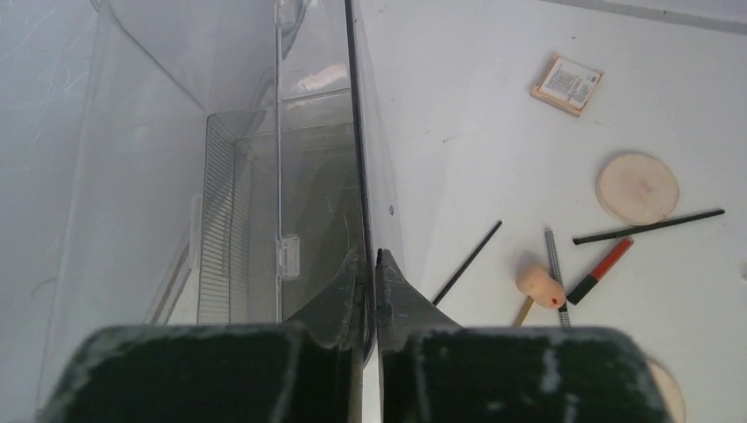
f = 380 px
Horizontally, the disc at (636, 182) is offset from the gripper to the right.
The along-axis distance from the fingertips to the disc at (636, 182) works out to 23.4 centimetres.
